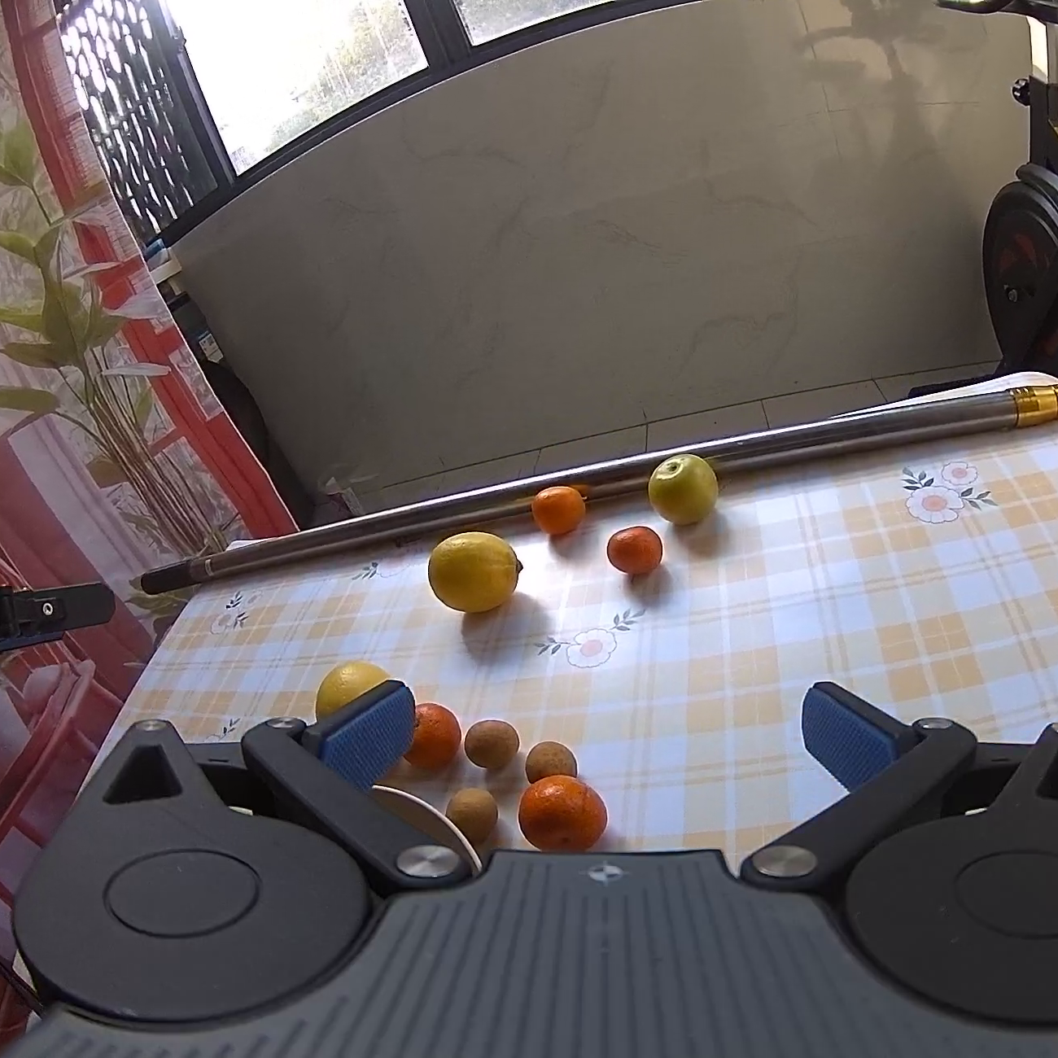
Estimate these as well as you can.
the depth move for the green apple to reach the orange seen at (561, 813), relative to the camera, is closer
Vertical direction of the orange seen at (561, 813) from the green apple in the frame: down
